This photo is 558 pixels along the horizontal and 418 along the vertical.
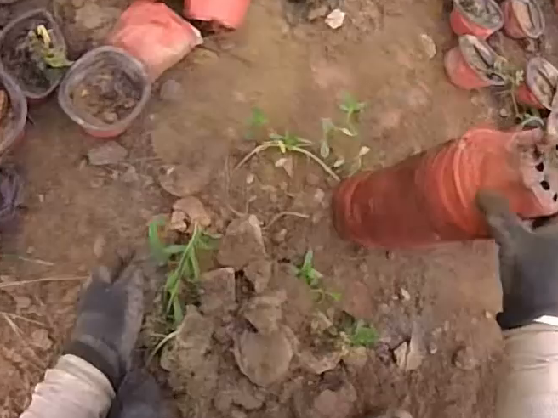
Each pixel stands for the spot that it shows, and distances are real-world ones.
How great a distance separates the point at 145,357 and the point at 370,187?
32.7 cm

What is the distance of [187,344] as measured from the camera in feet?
1.795

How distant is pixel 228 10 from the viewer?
2.013ft

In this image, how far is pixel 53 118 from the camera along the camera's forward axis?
1.878 ft

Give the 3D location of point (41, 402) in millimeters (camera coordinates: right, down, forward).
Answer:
(-182, 137, 346)

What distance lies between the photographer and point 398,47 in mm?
778

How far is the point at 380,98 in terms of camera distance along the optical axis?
0.752 metres

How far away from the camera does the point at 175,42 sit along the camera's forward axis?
1.953ft

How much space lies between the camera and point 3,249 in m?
0.535

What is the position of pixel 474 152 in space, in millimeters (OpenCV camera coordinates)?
(166, -53, 429)

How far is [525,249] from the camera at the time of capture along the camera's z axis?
15.11 inches

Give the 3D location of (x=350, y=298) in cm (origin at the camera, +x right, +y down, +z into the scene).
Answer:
(9.5, 11.9, 68.8)

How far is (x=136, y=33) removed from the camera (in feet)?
1.886
